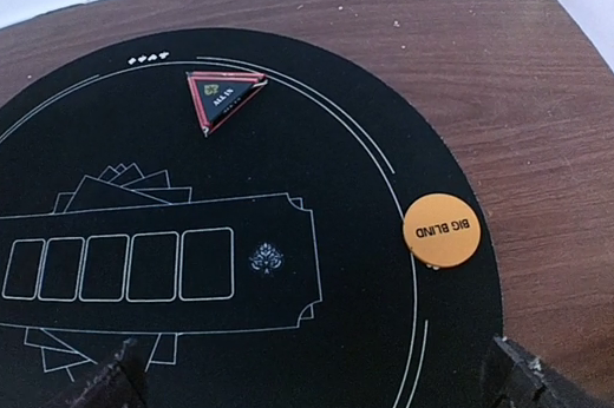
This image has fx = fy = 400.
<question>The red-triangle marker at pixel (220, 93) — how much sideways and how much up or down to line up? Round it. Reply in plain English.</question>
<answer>7 centimeters left and 1 centimeter up should do it.</answer>
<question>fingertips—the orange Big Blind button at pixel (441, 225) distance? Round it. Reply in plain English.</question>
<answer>16 centimeters, roughly.</answer>
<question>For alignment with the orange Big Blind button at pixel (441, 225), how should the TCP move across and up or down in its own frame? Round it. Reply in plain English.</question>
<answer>In gripper coordinates, pointing the fingers straight at the orange Big Blind button at pixel (441, 225) calls for a shift of 8 centimeters right and 4 centimeters down.</answer>
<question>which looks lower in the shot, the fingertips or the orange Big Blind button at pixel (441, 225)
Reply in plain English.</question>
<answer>In the shot, the fingertips appear lower than the orange Big Blind button at pixel (441, 225).</answer>
